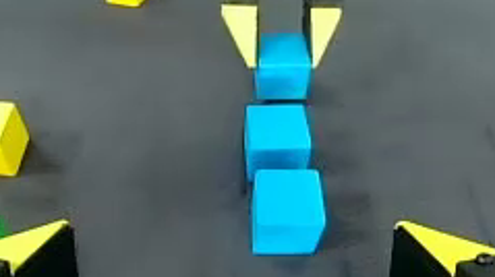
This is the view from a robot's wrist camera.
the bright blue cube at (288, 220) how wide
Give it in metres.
0.030
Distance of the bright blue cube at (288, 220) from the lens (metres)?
0.180
